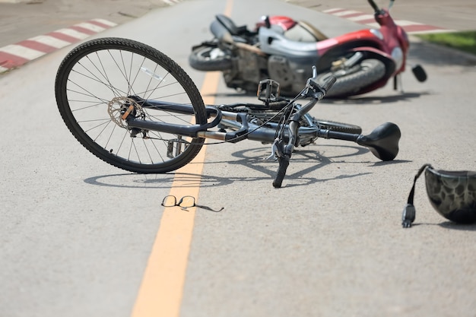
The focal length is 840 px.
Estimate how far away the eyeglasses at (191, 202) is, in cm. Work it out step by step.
Opposite edges: (161, 201), (224, 207)
True span ≈ 37.9 cm
Apparent span = √((224 - 161)² + (207 - 201)²) = 63 px
Distance from the camera = focal length · true span / apparent span = 840 · 37.9 / 63 = 505.3 cm
